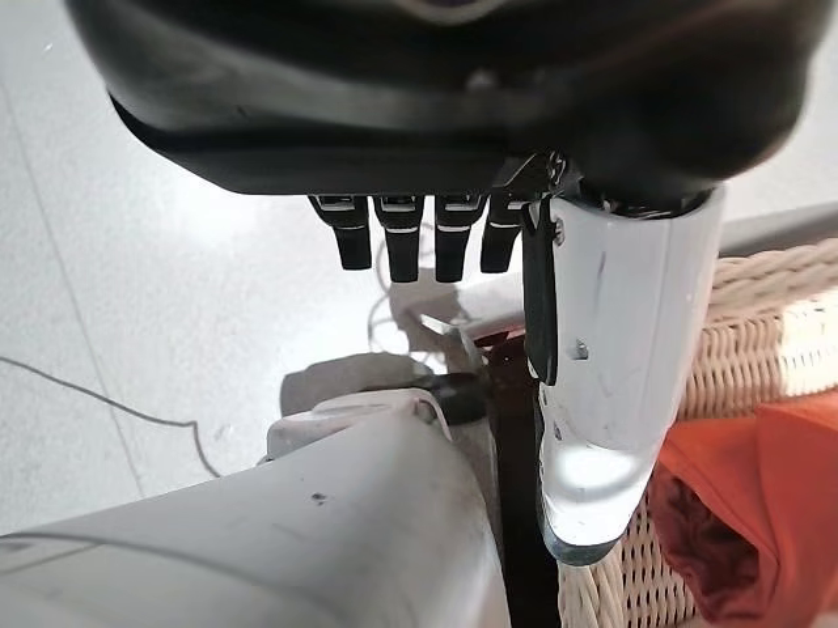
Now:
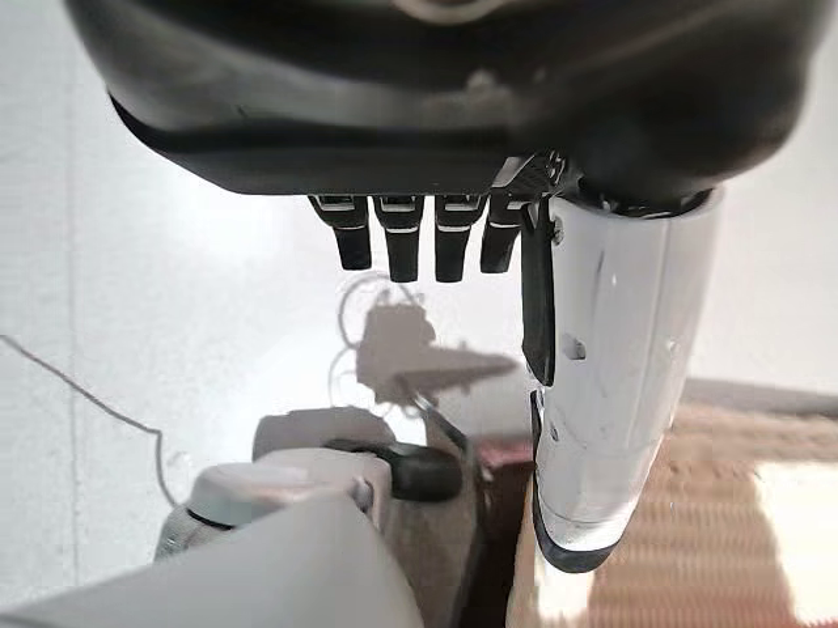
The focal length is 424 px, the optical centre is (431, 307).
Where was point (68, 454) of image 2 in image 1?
[122, 453]
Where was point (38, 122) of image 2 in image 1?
out of view
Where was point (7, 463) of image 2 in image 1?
[70, 473]
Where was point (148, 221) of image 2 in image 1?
[125, 219]
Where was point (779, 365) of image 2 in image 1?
[789, 209]
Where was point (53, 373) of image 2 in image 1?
[84, 384]
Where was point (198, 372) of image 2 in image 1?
[216, 351]
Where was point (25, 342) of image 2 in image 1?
[50, 362]
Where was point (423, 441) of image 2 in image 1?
[445, 370]
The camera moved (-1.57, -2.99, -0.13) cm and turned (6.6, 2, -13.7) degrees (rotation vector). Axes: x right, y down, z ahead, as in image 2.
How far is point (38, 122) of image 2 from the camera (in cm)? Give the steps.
Same point in image 1: out of view, so can't triangulate
Depth by eye ≈ 51.8 cm
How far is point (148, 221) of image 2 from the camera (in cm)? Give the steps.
Same point in image 1: (125, 219)
Lens distortion: small
With the camera's turn undone = (125, 219) rotated by (-6.6, -2, 13.7) degrees = (135, 196)
Parallax in y = 196 - 221 = -25 px
Pixels from centre = 196 - 307 = -111 px
Depth = (focal length · move down - pixels from centre · move ahead) / parallax = (424 · (-2.99) - (-111) · (-0.13)) / (-25) = (-1267.76 - 14.43) / (-25) = -1282.19 / (-25) = 51.3 cm
